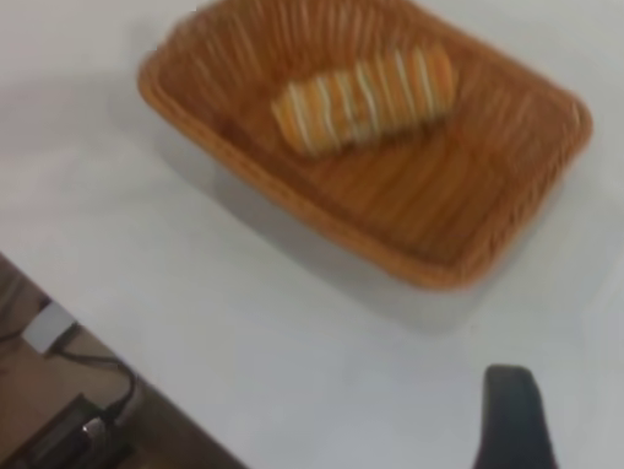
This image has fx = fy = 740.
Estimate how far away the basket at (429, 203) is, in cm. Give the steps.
Physical size: about 29.1 cm
Edge pixels: (193, 15), (532, 214)
Size in pixels = sqrt((532 - 193)^2 + (214 - 15)^2) = 393 px
Depth = focal length * physical size / size in pixels = 740 * 29.1 / 393 = 54.8 cm
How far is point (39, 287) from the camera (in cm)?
55.5
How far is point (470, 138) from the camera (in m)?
0.61
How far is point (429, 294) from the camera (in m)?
0.57
